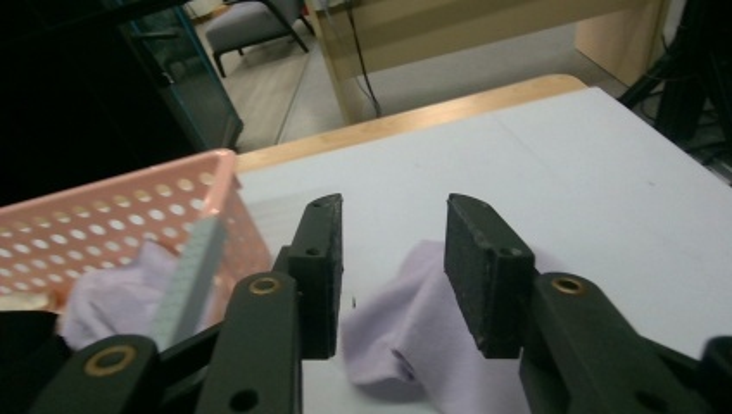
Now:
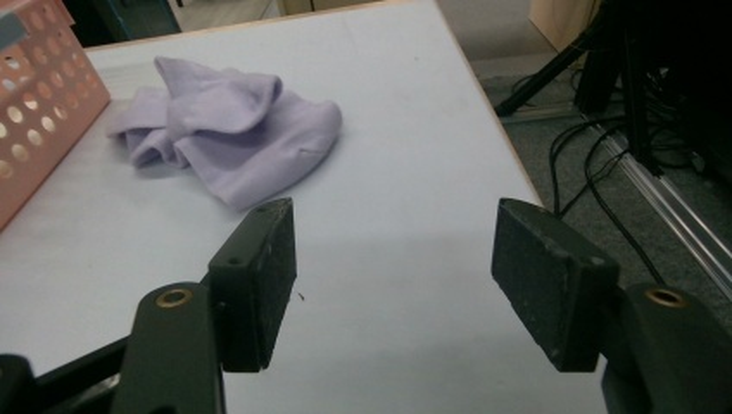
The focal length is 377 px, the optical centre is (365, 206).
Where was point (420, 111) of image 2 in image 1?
[729, 277]
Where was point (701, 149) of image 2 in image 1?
out of view
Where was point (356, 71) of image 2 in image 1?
[576, 206]
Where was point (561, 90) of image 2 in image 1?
hidden
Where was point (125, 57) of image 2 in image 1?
[257, 189]
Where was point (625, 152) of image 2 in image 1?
out of view
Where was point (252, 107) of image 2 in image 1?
hidden
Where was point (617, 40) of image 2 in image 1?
[703, 64]
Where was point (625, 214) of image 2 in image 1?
out of view
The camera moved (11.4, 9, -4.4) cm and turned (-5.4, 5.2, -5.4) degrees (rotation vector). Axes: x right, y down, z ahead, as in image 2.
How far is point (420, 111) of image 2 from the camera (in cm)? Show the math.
Match in image 1: (729, 277)
Lens distortion: small
With the camera's turn undone = (729, 277) rotated by (5.4, -5.2, 5.4) degrees = (657, 266)
Parallax in x = 657 - 420 = 237 px
Pixels from centre = 657 - 365 = 292 px
Depth = (focal length · move right - pixels from centre · move ahead) / parallax = (377 · 11.4 - 292 · (-4.4)) / 237 = (4297.8 - (-1284.8)) / 237 = 5582.6 / 237 = 23.6 cm
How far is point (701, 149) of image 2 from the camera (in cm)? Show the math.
Match in image 1: out of view, so can't triangulate
Depth ≈ 92.2 cm
